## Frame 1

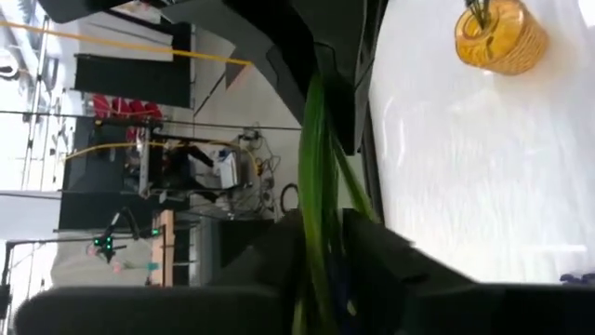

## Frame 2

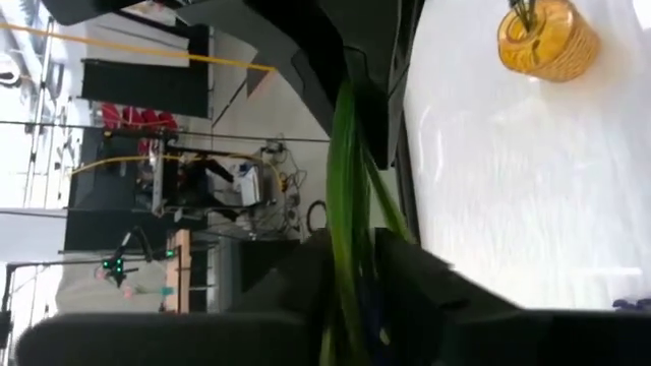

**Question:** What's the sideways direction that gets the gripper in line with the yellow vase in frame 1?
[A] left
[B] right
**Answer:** B

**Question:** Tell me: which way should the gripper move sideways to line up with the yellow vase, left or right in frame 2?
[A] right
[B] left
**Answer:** A

